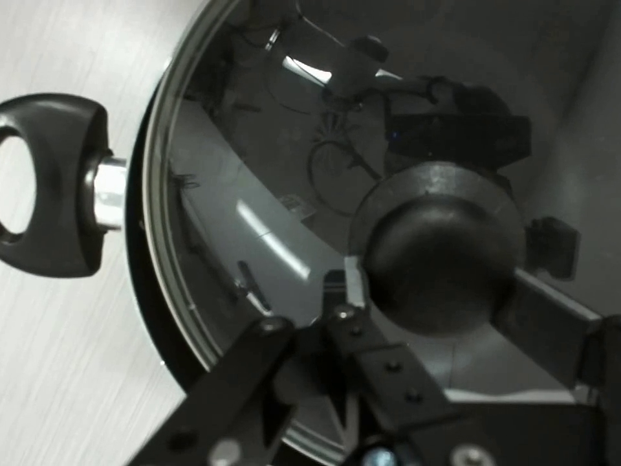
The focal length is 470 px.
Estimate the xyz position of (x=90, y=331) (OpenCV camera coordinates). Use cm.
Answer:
(-16.2, 7.3, 36.3)

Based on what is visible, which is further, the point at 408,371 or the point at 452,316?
the point at 452,316

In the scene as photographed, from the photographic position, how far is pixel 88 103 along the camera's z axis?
22.1cm

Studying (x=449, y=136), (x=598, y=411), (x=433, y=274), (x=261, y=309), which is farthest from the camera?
(x=261, y=309)

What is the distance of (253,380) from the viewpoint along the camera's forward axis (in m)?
0.099

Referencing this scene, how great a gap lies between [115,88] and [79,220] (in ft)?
0.412

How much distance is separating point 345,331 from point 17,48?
320 millimetres

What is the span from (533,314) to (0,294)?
0.374 m

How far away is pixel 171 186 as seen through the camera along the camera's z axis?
0.225 m

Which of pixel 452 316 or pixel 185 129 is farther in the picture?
pixel 185 129

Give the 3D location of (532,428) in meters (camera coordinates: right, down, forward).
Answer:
(0.042, 0.037, 0.087)

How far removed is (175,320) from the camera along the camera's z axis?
22.8 cm

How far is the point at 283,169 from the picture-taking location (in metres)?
0.228

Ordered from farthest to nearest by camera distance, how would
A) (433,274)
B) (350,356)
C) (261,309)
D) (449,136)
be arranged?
(261,309) > (449,136) > (433,274) > (350,356)

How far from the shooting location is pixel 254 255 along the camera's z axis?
23.1 cm

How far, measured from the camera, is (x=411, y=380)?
92 millimetres

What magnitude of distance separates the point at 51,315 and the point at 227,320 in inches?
7.94

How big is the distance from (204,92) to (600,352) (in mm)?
183

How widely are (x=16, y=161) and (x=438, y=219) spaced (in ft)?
1.024

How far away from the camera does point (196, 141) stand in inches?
8.79

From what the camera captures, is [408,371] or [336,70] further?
[336,70]

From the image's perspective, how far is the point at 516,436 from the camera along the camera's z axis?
3.34 inches

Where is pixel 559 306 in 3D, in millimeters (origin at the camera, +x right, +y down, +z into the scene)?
(68, 20, 126)
